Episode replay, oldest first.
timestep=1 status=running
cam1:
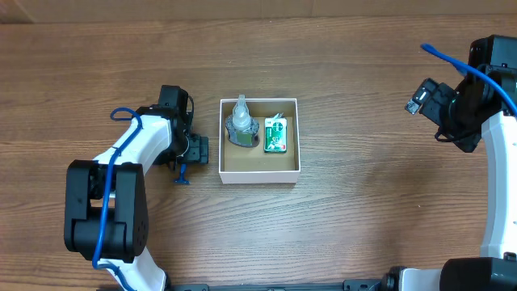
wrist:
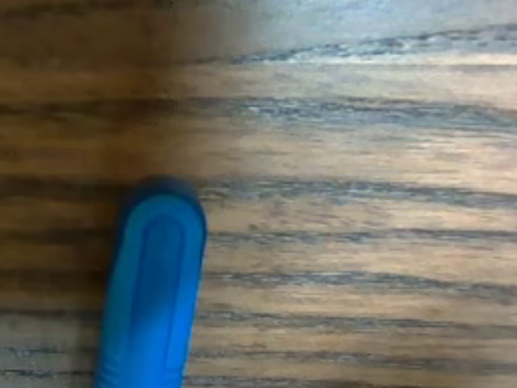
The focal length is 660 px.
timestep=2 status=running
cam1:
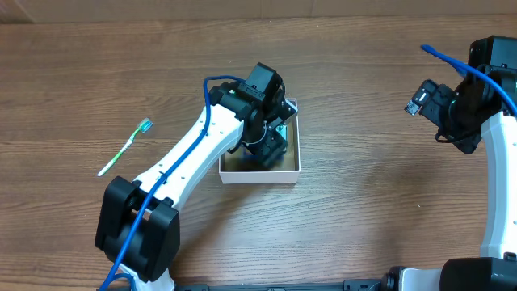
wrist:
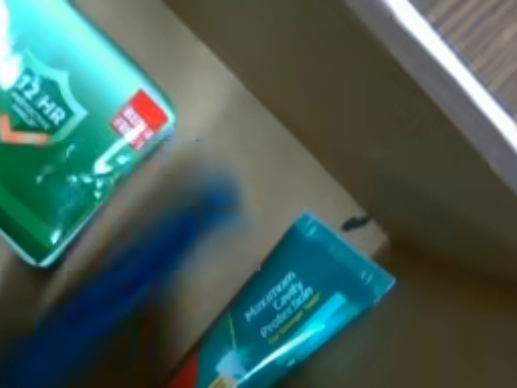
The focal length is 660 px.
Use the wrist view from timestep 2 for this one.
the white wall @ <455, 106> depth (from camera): 4.2 inches.
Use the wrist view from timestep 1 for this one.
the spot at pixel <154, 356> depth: 2.9 inches.
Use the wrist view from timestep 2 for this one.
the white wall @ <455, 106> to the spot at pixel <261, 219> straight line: 4.1 inches.
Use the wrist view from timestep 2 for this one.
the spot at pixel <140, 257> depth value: 7.7 inches.
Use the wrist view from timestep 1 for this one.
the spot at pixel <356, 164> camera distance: 3.3 inches.
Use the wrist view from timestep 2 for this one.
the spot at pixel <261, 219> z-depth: 8.1 inches.
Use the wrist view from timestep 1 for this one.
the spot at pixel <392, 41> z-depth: 3.1 inches.
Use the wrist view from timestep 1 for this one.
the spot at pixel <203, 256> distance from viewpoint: 3.0 inches.
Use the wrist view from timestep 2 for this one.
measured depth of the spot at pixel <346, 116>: 6.0 inches.
